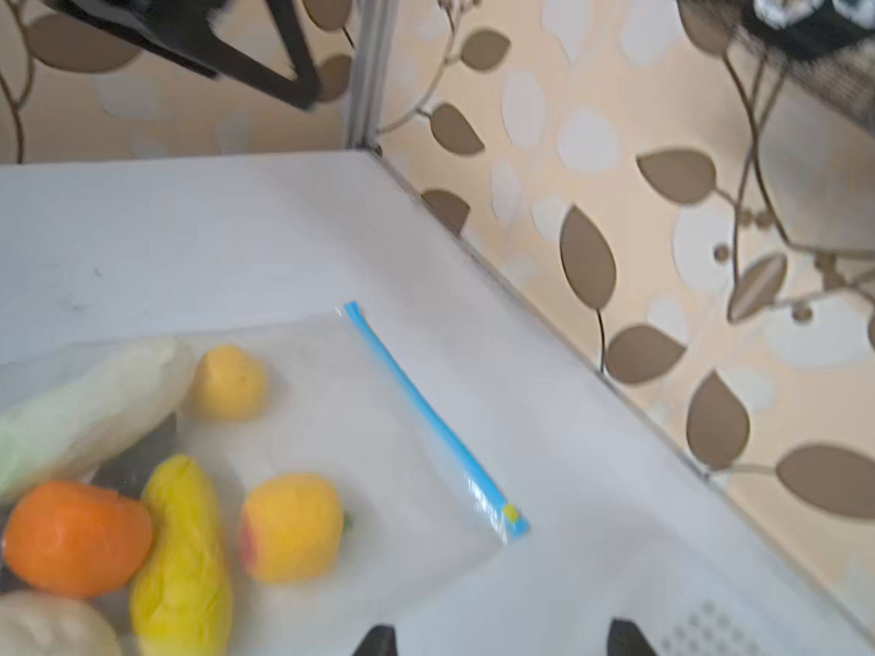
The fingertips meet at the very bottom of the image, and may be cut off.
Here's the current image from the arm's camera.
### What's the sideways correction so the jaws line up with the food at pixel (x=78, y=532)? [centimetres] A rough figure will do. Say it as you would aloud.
Twenty centimetres to the left

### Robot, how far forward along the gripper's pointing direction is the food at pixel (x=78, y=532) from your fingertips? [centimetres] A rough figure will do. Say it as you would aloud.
Twelve centimetres

